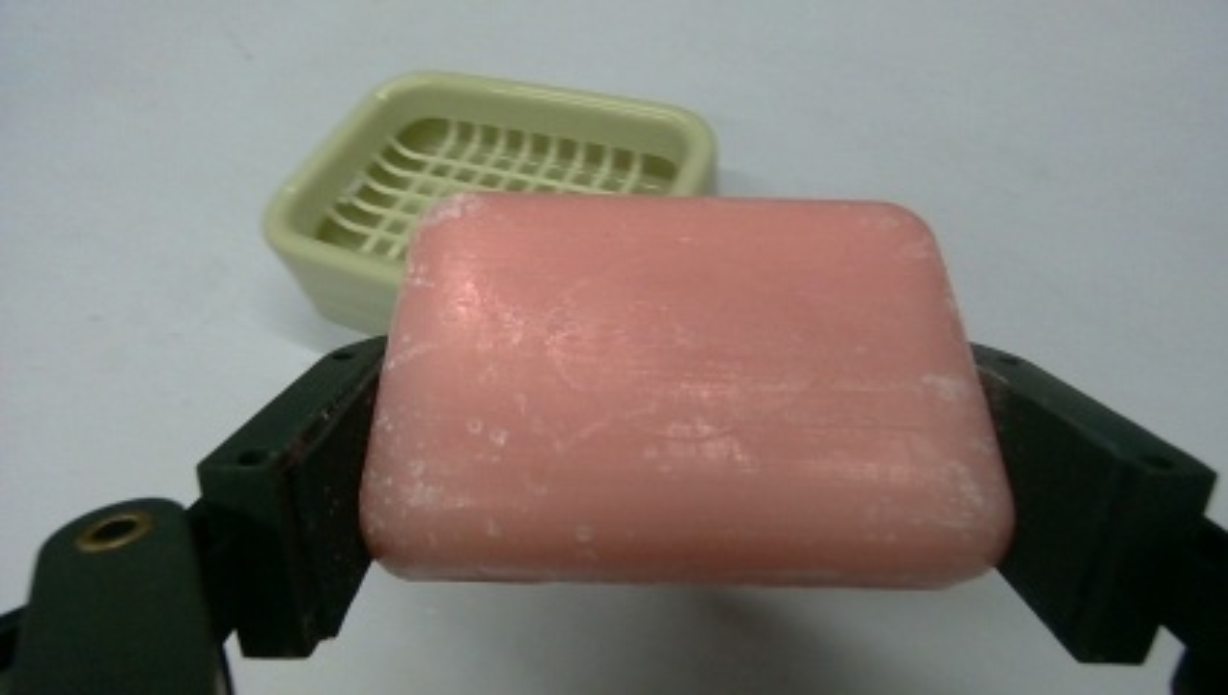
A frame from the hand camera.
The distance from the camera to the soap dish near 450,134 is 21.7 centimetres.
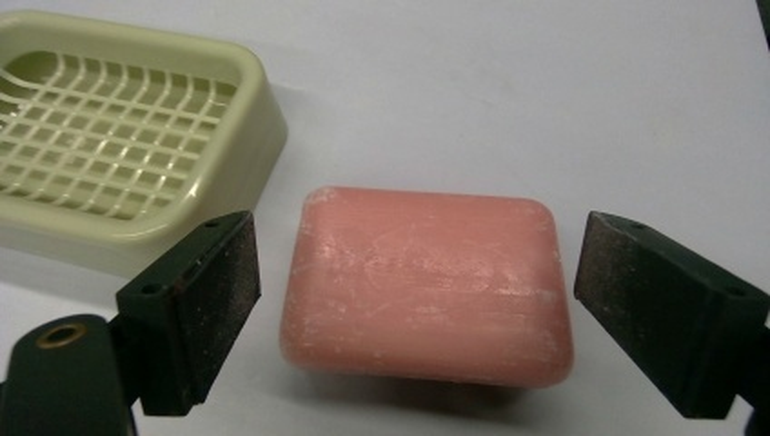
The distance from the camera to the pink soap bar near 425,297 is 10.2 centimetres.
